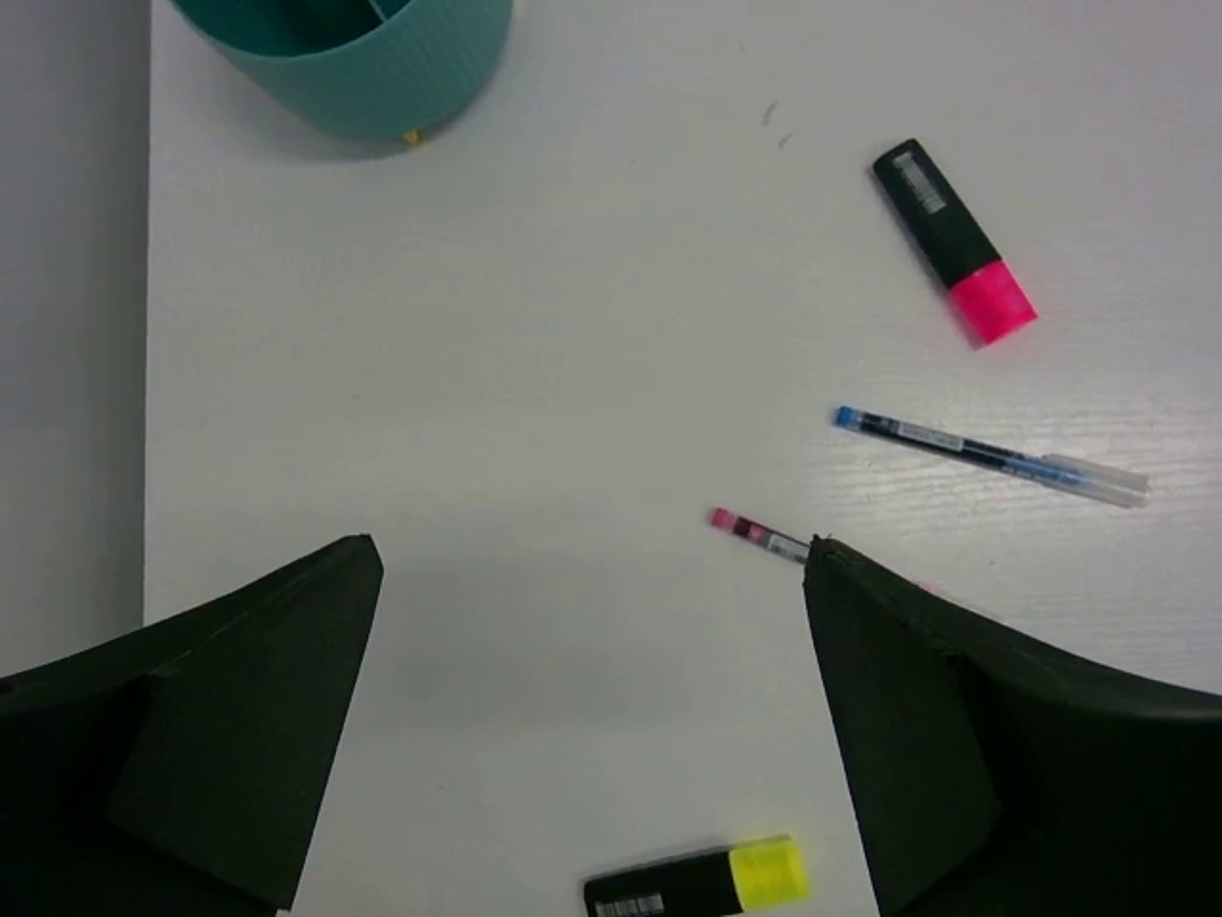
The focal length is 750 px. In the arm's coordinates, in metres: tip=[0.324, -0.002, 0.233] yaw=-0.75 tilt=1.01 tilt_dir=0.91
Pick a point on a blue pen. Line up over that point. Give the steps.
Blue pen: pixel (1110, 486)
Where the gripper would land: (668, 557)
Error right in the image ≈ 0.203 m
Error up in the image ≈ 0.030 m
Image right, in the arm's axes = (cos(yaw), sin(yaw)) = (cos(-0.75), sin(-0.75)) = (0.732, -0.682)
Image up, in the arm's axes = (-sin(yaw), cos(yaw)) = (0.682, 0.732)
Move = error right × image right + error up × image up = 0.203 × (0.732, -0.682) + 0.030 × (0.682, 0.732) = (0.169, -0.116) m
Target = tip + move = (0.324, -0.002) + (0.169, -0.116) = (0.493, -0.118) m
Distance to move = √(0.169² + (-0.116)²) = 0.205 m
Already lined up (within 0.02 m)? 0.205 ≥ 0.02, so no
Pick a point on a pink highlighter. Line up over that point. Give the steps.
Pink highlighter: pixel (990, 300)
Where the gripper would land: (668, 557)
Error right in the image ≈ 0.151 m
Error up in the image ≈ 0.116 m
Image right, in the arm's axes = (cos(yaw), sin(yaw)) = (cos(-0.75), sin(-0.75)) = (0.732, -0.682)
Image up, in the arm's axes = (-sin(yaw), cos(yaw)) = (0.682, 0.732)
Move = error right × image right + error up × image up = 0.151 × (0.732, -0.682) + 0.116 × (0.682, 0.732) = (0.190, -0.018) m
Target = tip + move = (0.324, -0.002) + (0.190, -0.018) = (0.514, -0.020) m
Distance to move = √(0.190² + (-0.018)²) = 0.191 m
Already lined up (within 0.02 m)? 0.191 ≥ 0.02, so no
